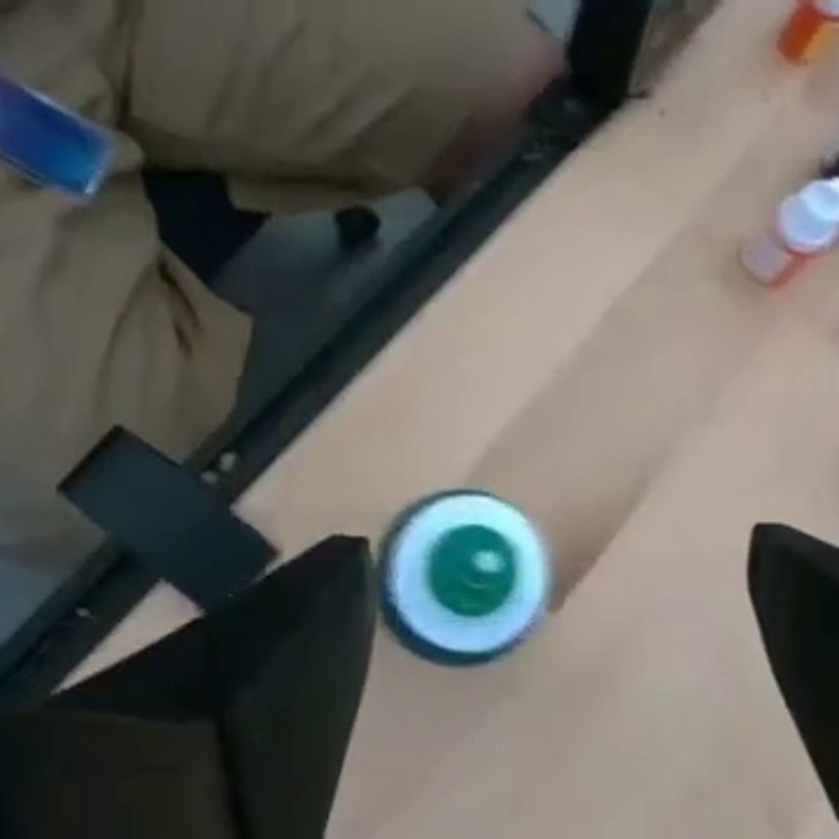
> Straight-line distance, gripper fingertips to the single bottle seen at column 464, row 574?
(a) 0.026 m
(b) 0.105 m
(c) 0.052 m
a
